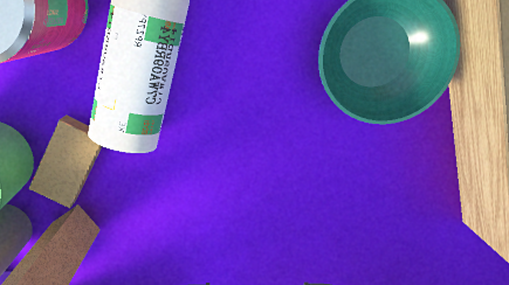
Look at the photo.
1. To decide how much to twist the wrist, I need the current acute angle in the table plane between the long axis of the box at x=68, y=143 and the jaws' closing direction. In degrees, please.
62
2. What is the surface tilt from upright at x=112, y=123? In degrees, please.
78
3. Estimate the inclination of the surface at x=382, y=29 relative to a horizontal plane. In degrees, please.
0
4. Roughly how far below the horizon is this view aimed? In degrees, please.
73
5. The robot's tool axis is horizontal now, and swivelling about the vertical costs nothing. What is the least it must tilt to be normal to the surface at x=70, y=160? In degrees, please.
90
